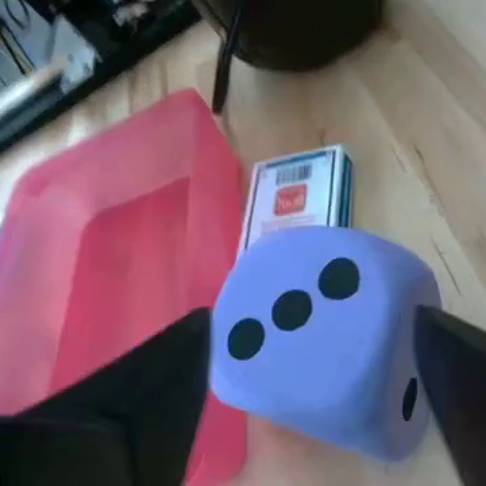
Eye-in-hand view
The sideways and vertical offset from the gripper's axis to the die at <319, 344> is 0.005 m to the right and 0.029 m down.
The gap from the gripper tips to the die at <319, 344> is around 0.047 m.
